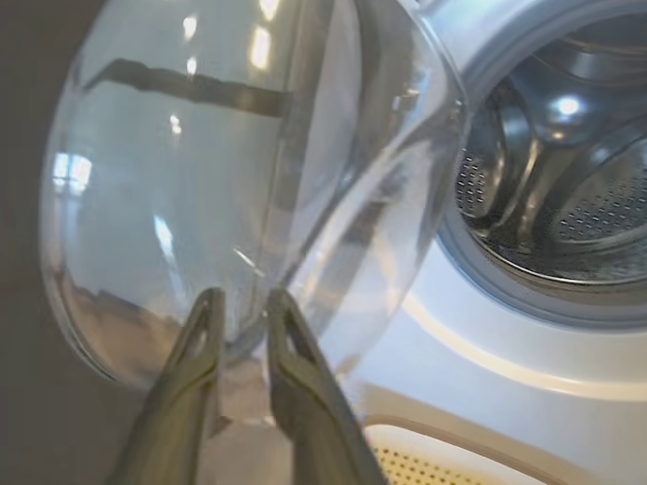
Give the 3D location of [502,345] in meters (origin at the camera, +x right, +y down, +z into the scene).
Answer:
(0.205, 0.119, 0.569)

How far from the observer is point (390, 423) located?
58.1cm

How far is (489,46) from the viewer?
1.462 feet

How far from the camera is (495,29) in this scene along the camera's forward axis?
43.7cm

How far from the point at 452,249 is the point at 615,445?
0.287 meters

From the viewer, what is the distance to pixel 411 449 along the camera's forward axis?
23.21 inches

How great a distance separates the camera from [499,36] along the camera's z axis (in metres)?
0.439

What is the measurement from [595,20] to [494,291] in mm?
280

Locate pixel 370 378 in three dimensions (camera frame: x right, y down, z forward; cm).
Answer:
(6.3, 18.6, 64.3)

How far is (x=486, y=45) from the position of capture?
445 mm

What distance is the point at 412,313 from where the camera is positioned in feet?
1.885

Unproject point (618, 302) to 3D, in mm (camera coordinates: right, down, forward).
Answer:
(298, 61, 513)

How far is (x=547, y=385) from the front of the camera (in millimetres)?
559

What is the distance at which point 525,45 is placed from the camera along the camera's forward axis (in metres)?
0.438
